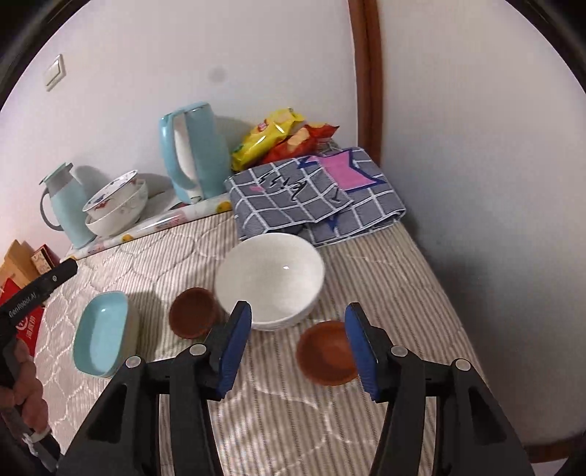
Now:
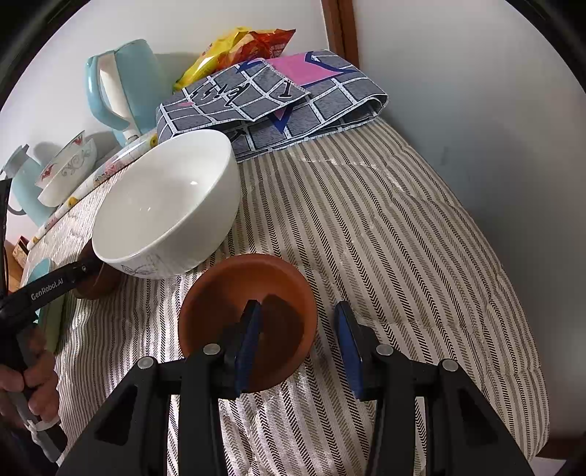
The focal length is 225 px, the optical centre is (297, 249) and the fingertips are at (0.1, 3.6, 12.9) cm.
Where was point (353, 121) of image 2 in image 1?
[380, 226]
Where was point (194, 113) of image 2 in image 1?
[270, 205]
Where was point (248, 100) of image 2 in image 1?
[308, 198]
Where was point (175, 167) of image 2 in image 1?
[275, 255]
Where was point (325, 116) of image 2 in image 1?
[363, 222]
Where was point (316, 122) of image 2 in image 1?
[356, 225]
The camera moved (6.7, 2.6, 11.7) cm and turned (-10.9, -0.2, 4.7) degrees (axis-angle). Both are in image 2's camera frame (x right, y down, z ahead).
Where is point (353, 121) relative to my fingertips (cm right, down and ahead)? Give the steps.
Match in image 1: (380, 226)
Lens distortion: too large to triangulate
Depth ≈ 20.9 cm
Right of the camera ≈ 6.0 cm
Down from the camera ≈ -13.9 cm
Offset = (right, down, depth) − fingertips = (6.0, -13.9, 20.9) − (0.1, 3.6, 12.9) = (5.9, -17.5, 8.0) cm
Would closing now pinch that exact spot? no
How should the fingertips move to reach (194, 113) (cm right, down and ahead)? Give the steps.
Match in image 1: (270, 205)
Lens distortion: too large to triangulate
Depth ≈ 19.8 cm
Right of the camera ≈ -11.5 cm
Down from the camera ≈ -15.2 cm
Offset = (right, down, depth) − fingertips = (-11.5, -15.2, 19.8) − (0.1, 3.6, 12.9) = (-11.6, -18.8, 6.9) cm
Would closing now pinch that exact spot? no
